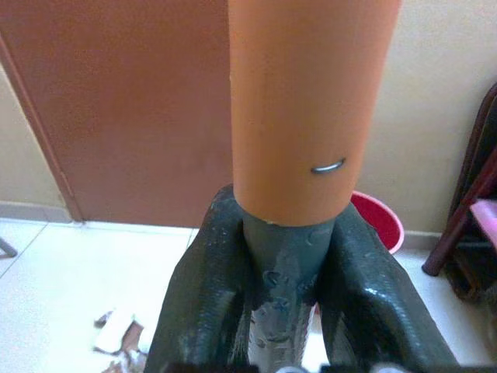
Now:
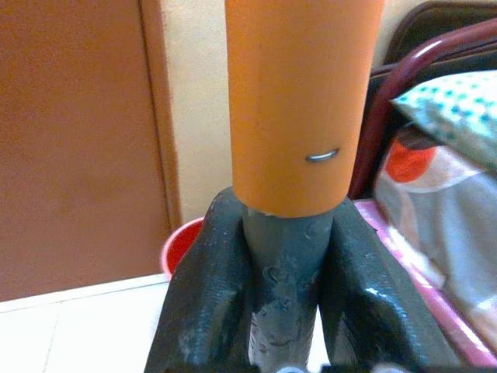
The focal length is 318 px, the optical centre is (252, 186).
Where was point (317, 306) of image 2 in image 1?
on the gripper
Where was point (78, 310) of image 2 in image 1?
hidden
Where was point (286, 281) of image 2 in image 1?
on the gripper
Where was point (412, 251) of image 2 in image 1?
out of view
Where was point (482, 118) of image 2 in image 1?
out of view
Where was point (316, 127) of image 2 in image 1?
moved
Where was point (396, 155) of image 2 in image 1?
out of view
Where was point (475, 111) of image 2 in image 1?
out of view
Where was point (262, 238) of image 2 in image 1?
on the gripper
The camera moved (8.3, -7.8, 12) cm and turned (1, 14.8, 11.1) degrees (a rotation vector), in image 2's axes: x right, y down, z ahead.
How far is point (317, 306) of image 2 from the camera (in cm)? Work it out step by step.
Same point in image 1: it moves with the camera, so can't triangulate
Depth: about 8.2 cm
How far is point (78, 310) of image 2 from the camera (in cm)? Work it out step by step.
Same point in image 1: hidden, so can't triangulate
Depth: about 87.0 cm
